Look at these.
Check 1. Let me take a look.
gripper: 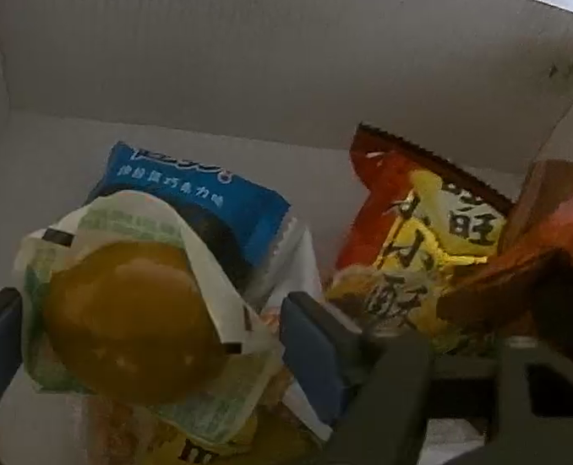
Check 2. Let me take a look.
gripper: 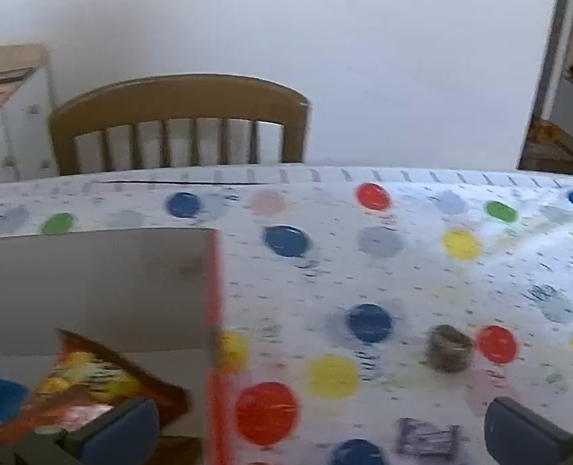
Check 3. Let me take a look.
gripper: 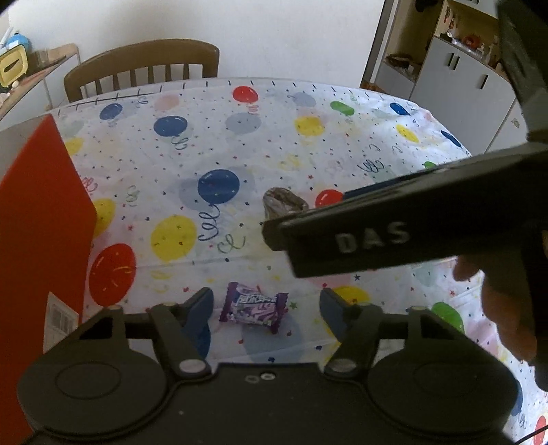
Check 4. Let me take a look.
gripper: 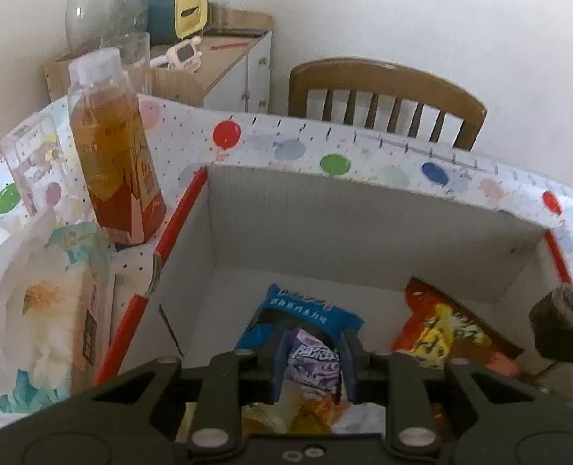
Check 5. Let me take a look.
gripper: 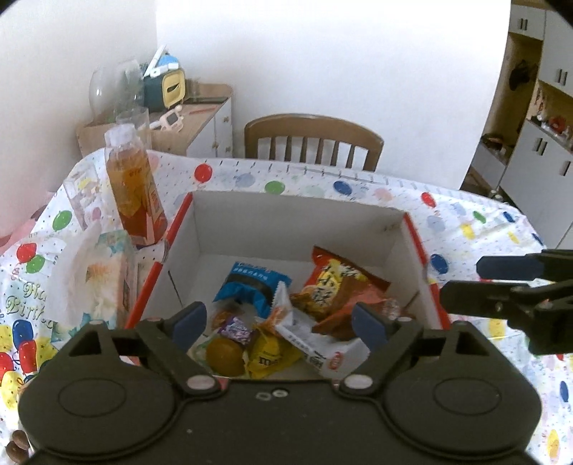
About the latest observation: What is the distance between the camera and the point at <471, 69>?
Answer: The range from the camera to the point at <471, 69> is 79.3 centimetres.
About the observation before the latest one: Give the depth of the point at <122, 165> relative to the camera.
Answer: Looking through the camera, the point at <122, 165> is about 26.8 centimetres away.
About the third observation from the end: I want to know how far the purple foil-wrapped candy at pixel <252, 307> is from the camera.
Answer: From where the picture was taken, the purple foil-wrapped candy at pixel <252, 307> is about 15.8 centimetres away.
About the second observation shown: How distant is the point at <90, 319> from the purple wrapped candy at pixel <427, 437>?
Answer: The vector from the purple wrapped candy at pixel <427, 437> to the point at <90, 319> has a length of 24.1 centimetres.
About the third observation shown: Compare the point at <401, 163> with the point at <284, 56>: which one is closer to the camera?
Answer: Looking at the point at <401, 163> and the point at <284, 56>, what sits nearer the lens is the point at <401, 163>.
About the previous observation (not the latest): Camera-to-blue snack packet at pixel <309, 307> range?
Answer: The blue snack packet at pixel <309, 307> sits 24.3 centimetres from the camera.
